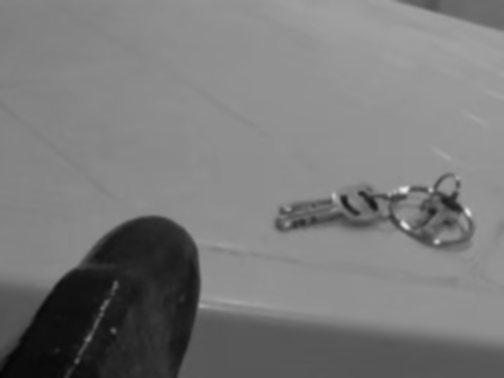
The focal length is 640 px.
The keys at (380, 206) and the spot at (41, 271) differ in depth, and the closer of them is the spot at (41, 271).
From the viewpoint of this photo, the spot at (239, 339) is 20.5 cm away.
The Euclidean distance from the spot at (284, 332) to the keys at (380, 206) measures 9.9 cm.
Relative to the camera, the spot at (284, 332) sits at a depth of 20.7 cm.
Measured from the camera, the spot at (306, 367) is 21.2 cm away.
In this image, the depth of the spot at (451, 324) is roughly 22.6 cm.
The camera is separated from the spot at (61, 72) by 34.3 cm.
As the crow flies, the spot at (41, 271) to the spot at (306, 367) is 8.9 cm.
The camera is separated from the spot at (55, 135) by 27.7 cm.
